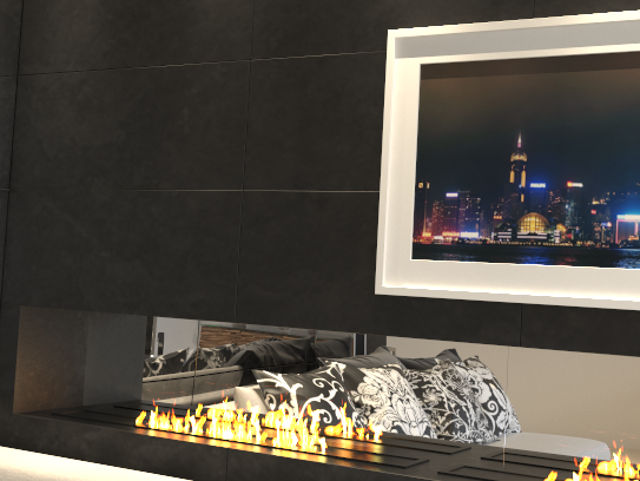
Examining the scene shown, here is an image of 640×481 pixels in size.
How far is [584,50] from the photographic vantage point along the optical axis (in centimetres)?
287

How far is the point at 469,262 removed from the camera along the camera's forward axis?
3.01 metres

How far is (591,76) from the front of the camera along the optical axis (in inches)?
113

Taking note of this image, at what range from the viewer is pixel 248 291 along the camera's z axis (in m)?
3.40

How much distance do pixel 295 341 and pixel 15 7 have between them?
166 centimetres

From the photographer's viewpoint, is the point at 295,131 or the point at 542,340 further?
the point at 295,131

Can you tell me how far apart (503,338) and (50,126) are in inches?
75.3

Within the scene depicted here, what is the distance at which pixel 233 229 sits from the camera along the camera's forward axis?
11.3 feet

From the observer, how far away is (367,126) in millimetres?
3216

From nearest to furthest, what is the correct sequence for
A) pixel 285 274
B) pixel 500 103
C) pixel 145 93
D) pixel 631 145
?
pixel 631 145, pixel 500 103, pixel 285 274, pixel 145 93

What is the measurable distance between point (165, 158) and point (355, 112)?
0.75 meters

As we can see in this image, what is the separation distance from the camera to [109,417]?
3911 mm

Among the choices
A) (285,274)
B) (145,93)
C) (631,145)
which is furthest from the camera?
(145,93)

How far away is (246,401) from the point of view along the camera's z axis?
361cm

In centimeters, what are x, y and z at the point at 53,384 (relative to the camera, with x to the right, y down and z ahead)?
(-103, 56, 406)

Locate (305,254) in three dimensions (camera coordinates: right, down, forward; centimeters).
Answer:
(-4, 4, 330)

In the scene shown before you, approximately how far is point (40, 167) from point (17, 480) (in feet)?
3.87

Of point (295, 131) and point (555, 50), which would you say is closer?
point (555, 50)

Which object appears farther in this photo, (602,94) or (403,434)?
(403,434)

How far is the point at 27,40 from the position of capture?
397 cm

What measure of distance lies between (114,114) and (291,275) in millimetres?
945

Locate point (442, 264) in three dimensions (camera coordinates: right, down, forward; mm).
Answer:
(357, 70, 3048)

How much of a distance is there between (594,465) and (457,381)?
58 centimetres
